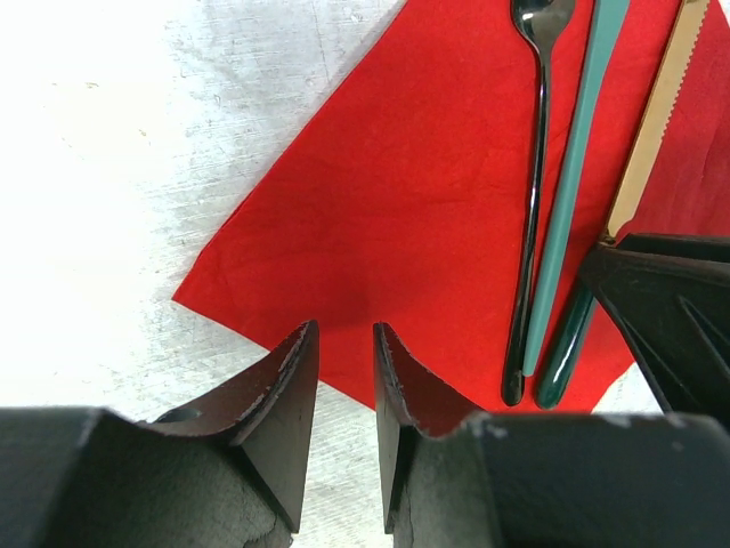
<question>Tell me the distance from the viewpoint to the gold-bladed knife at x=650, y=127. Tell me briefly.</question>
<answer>Looks like 170 millimetres.</answer>
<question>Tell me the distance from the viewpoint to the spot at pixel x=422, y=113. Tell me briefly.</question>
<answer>Looks like 143 millimetres.</answer>
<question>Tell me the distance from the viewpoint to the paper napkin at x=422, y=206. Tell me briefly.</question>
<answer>Looks like 157 millimetres.</answer>
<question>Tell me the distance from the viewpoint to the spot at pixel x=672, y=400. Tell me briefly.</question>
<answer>Looks like 144 millimetres.</answer>
